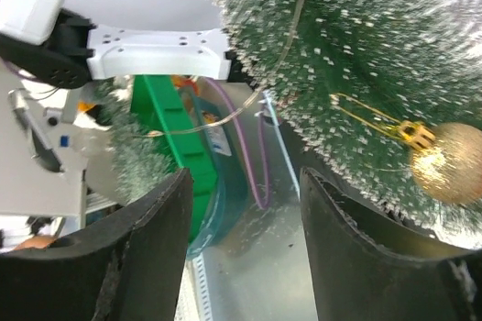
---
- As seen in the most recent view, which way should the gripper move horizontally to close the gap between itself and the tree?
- right
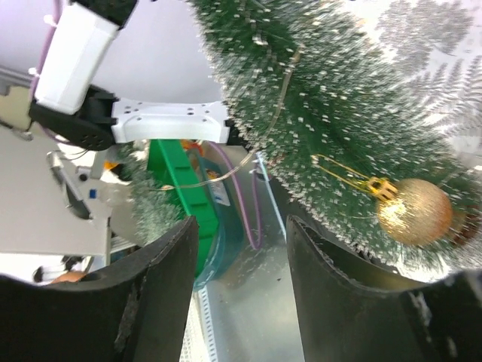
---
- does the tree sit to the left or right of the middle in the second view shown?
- right
